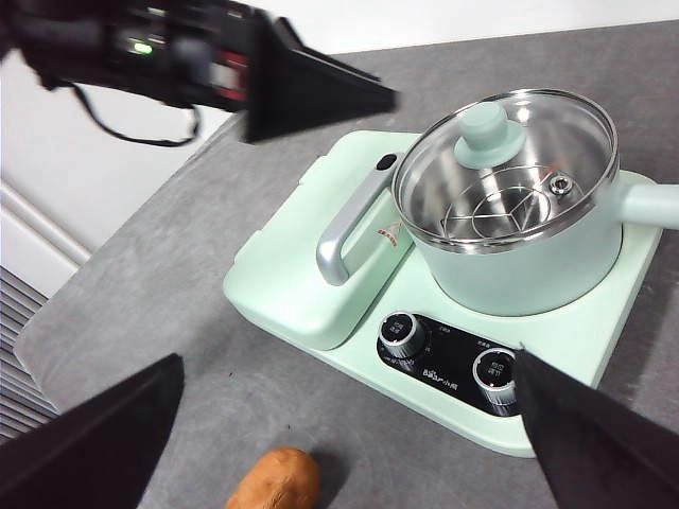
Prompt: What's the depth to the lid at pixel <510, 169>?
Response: 34.1 centimeters

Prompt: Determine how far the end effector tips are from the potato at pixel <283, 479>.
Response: 29.0 centimeters

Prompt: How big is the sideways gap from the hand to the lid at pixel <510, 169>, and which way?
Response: right: 11.5 centimeters

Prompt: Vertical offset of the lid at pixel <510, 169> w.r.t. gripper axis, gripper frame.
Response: up: 0.4 centimeters

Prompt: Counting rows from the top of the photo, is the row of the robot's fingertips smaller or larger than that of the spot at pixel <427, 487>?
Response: smaller

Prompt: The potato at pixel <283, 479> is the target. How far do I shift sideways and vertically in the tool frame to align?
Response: left: 5.0 centimeters, down: 22.5 centimeters

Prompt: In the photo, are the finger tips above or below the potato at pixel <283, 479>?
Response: above

